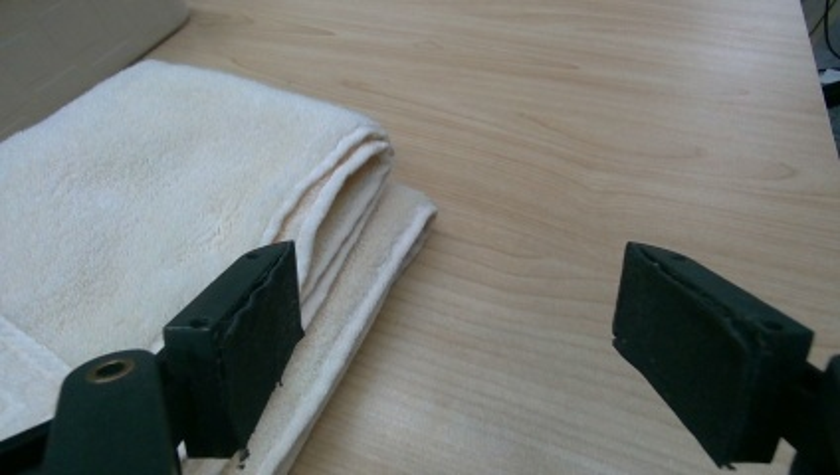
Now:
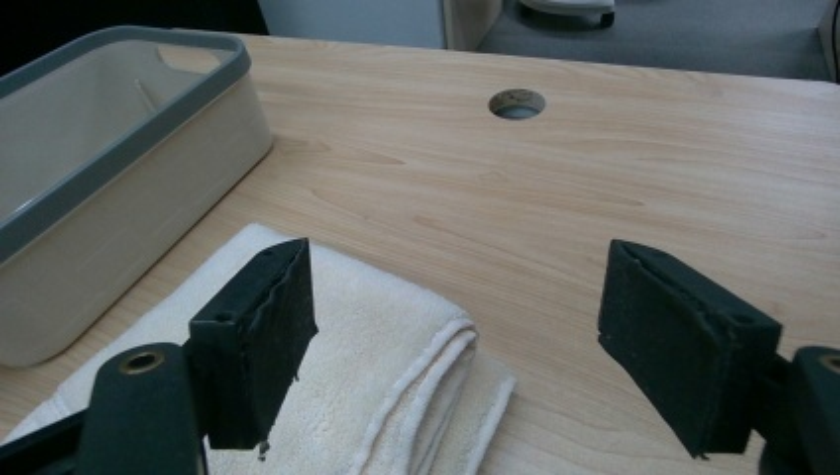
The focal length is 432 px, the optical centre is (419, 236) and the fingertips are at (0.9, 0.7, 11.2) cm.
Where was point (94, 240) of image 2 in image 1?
out of view
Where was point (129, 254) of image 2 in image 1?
[6, 105]
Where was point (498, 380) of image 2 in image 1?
[415, 205]
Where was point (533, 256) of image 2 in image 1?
[465, 112]
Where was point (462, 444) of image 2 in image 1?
[374, 257]
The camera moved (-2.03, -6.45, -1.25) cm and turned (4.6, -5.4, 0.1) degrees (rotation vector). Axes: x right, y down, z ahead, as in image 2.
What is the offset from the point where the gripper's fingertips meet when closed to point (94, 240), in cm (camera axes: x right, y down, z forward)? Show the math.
In image 1: out of view, so can't triangulate
Estimated depth ≈ 25.6 cm
Right of the camera ≈ -19.5 cm
Down from the camera ≈ 0.2 cm
Offset = (right, down, depth) - fingertips = (-19.5, 0.2, 25.6) - (0.9, 0.7, 11.2) = (-20.4, -0.5, 14.4) cm
If I closed now, would that point be between the fingertips? no
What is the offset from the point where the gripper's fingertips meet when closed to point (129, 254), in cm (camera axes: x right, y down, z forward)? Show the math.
In image 1: (6, 105)
Lens distortion: small
With the camera's turn undone = (6, 105) rotated by (-4.6, 5.4, -0.1) degrees = (84, 151)
Disparity in y = 151 - 254 = -103 px
Pixels from centre = 151 - 236 = -85 px
Depth = (focal length * move down - pixels from centre * move ahead) / disparity = (432 * (-6.45) - (-85) * (-1.25)) / (-103) = (-2786.4 - 106.25) / (-103) = -2892.65 / (-103) = 28.1 cm
Right of the camera ≈ -19.0 cm
Down from the camera ≈ 1.1 cm
Offset = (right, down, depth) - fingertips = (-19.0, 1.1, 28.1) - (0.9, 0.7, 11.2) = (-19.9, 0.4, 16.9) cm
If I closed now, would that point be between the fingertips? no
